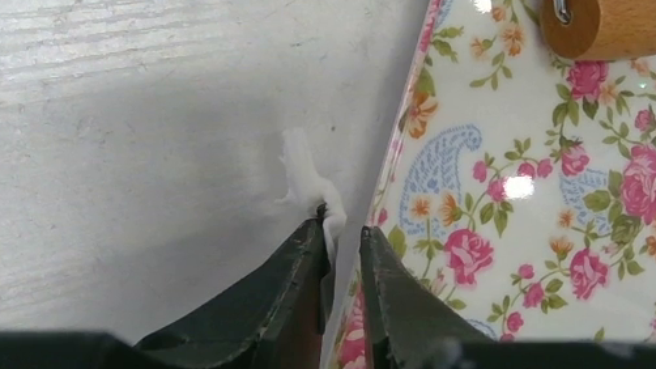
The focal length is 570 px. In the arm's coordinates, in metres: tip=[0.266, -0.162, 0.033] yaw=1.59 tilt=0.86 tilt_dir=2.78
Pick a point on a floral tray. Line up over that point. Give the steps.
Floral tray: at (605, 193)
Where the gripper would land: (314, 219)
Offset right in the image ≈ 0.111 m
Offset up in the image ≈ 0.003 m
Image right, in the arm's axes = (cos(yaw), sin(yaw)) = (cos(1.59), sin(1.59)) = (-0.019, 1.000)
Image up, in the arm's axes = (-sin(yaw), cos(yaw)) = (-1.000, -0.019)
Move = offset right * image right + offset up * image up = 0.111 * (-0.019, 1.000) + 0.003 * (-1.000, -0.019) = (-0.005, 0.111) m
Goal = tip + move = (0.266, -0.162) + (-0.005, 0.111) = (0.261, -0.051) m
Length of the move = sqrt((-0.005)^2 + 0.111^2) = 0.111 m
Lined up before the move (within 0.02 m)? 0.111 >= 0.02, so no
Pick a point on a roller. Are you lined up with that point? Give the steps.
Roller: at (627, 9)
Where the gripper would land: (314, 219)
Offset right in the image ≈ 0.085 m
Offset up in the image ≈ 0.062 m
Image right, in the arm's axes = (cos(yaw), sin(yaw)) = (cos(1.59), sin(1.59)) = (-0.019, 1.000)
Image up, in the arm's axes = (-sin(yaw), cos(yaw)) = (-1.000, -0.019)
Move = offset right * image right + offset up * image up = 0.085 * (-0.019, 1.000) + 0.062 * (-1.000, -0.019) = (-0.064, 0.084) m
Goal = tip + move = (0.266, -0.162) + (-0.064, 0.084) = (0.202, -0.078) m
Length of the move = sqrt((-0.064)^2 + 0.084^2) = 0.106 m
Lined up (within 0.02 m)? 0.106 >= 0.02, so no
